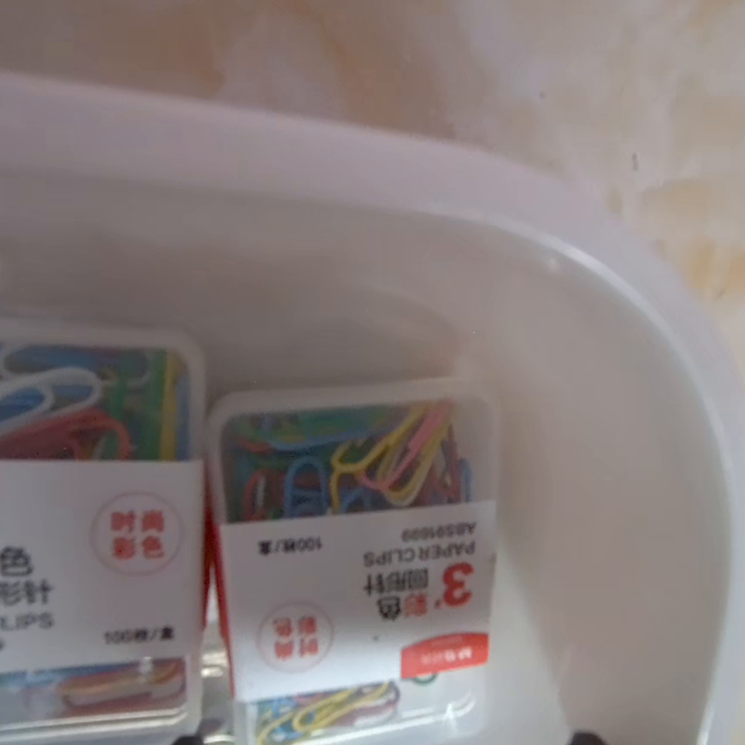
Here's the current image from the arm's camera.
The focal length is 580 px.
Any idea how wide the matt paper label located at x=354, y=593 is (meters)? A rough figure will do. approx. 0.03 m
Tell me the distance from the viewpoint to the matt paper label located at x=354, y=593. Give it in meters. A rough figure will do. approx. 0.10 m
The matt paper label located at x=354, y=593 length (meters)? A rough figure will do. approx. 0.05 m
